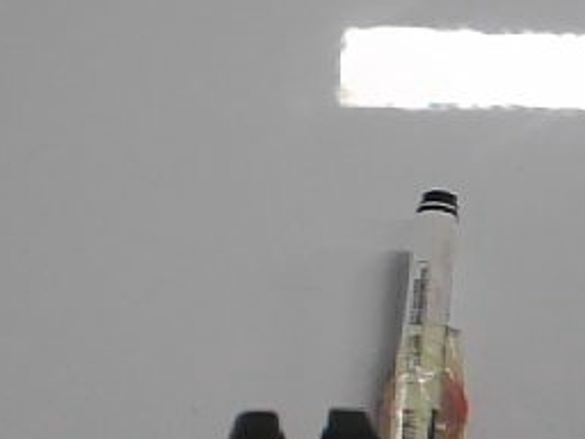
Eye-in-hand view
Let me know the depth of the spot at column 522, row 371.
16.3 inches or so.
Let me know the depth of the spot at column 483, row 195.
17.4 inches or so.
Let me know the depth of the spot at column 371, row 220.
17.1 inches or so.
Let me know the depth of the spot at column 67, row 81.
17.6 inches or so.
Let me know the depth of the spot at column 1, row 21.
18.0 inches or so.
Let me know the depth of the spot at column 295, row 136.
17.5 inches or so.
